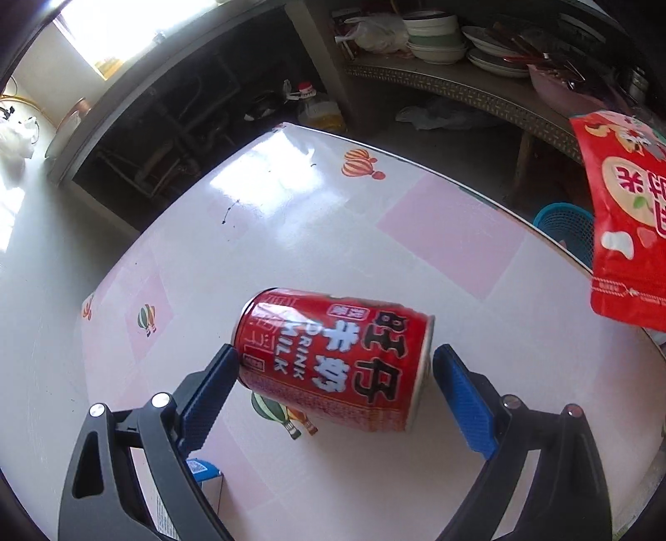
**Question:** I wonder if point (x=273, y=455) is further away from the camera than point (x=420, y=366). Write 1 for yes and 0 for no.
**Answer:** 1

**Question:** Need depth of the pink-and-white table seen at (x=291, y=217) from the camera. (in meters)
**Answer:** That's 0.215 m.

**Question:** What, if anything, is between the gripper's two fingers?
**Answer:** A red can of milk drink is between the gripper's fingers.

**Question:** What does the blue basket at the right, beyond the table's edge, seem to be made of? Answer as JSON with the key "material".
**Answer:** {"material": "plastic"}

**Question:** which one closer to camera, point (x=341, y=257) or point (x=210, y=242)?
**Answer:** Point (x=341, y=257), I think.

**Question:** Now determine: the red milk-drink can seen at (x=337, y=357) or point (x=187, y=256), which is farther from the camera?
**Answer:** Point (x=187, y=256), by depth.

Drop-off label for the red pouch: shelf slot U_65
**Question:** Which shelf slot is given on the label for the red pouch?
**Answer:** Shelf slot U_65

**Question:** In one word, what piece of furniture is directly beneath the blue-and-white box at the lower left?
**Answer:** Table

